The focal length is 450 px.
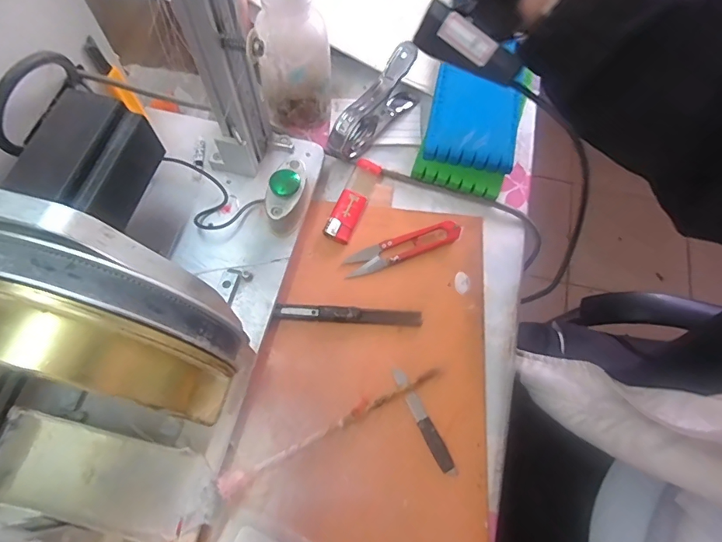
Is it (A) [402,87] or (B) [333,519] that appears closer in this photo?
(B) [333,519]

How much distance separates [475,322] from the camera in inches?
14.17

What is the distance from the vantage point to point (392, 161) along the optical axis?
16.75 inches

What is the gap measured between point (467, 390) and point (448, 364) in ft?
0.077

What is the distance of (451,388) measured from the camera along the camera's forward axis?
33.8 cm

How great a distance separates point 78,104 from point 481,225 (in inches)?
12.34

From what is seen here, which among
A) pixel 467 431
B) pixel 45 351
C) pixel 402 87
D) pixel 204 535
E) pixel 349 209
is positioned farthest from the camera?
pixel 402 87

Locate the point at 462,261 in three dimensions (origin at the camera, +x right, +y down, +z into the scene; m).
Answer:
(0.086, -0.008, 0.381)

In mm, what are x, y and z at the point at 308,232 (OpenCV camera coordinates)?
(-45, -33, 388)

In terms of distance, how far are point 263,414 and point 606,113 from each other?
0.315 meters

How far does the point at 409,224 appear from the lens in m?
0.395

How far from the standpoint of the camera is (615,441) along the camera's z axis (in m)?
0.280

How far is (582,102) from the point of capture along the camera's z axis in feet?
0.986

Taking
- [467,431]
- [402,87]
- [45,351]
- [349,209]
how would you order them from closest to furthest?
[45,351] → [467,431] → [349,209] → [402,87]

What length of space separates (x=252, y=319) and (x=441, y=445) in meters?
0.165

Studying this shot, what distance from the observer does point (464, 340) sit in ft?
1.155

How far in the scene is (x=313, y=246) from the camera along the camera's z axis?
381 millimetres

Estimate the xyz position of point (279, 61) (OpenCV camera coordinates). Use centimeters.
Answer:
(-6.7, -17.3, 37.3)

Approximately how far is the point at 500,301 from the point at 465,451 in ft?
0.400

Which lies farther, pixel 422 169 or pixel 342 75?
pixel 342 75

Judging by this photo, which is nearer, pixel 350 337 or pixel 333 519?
pixel 333 519

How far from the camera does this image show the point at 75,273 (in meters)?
0.155

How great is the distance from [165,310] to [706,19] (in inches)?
12.10
